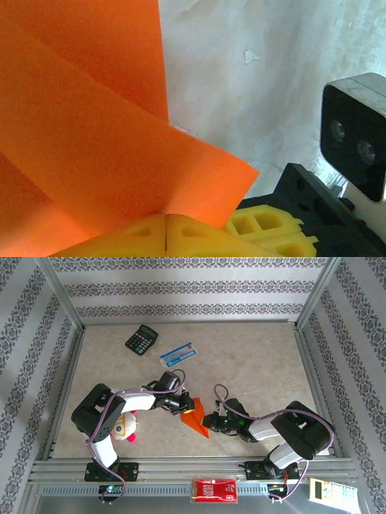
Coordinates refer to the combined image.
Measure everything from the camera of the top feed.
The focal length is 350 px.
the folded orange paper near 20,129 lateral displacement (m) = left: 0.033
